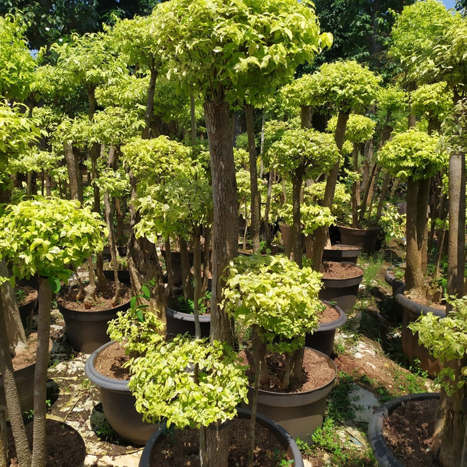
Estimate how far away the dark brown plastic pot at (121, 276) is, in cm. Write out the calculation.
Endpoints: (105, 277), (129, 277)
Actual size ≈ 33.8 cm
Size in pixels = 129 - 105 = 24 px
Focal length ≈ 380 px
Distance = focal length * actual size / size in pixels = 380 * 33.8 / 24 = 535.2 cm
